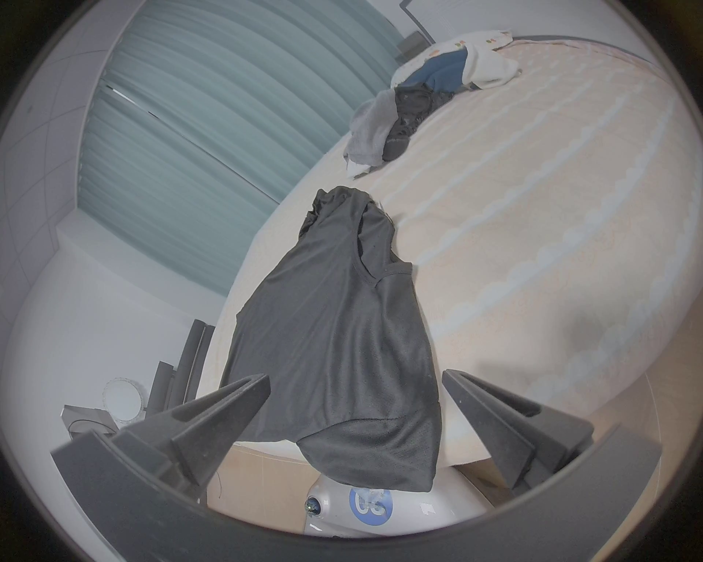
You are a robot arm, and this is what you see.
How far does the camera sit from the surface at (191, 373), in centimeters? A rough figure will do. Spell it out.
One hundred fifty-three centimetres.
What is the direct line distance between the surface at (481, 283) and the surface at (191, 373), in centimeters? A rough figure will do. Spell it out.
Two hundred forty-eight centimetres.
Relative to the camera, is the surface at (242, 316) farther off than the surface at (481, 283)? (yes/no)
Yes.
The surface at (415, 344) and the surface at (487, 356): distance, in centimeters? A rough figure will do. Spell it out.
Six centimetres.
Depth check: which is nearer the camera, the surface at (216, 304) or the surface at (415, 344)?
The surface at (415, 344).
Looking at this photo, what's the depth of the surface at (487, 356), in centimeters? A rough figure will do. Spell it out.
Eleven centimetres.
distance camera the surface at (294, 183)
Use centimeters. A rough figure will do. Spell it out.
One hundred fifty centimetres.
